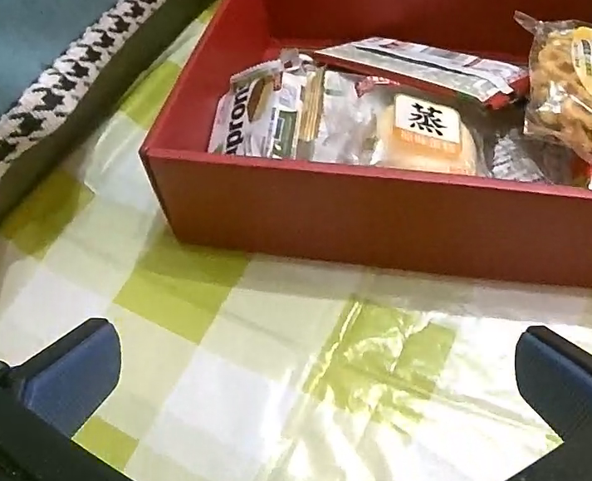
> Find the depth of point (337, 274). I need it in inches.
11.9 inches
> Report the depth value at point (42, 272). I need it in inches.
12.6 inches
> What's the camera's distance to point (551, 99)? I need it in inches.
10.6 inches
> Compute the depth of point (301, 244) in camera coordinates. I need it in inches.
11.8 inches
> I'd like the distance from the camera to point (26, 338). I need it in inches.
11.8 inches
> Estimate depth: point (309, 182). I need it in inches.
10.3 inches
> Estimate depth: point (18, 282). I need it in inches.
12.5 inches
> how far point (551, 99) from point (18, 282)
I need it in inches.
11.5 inches
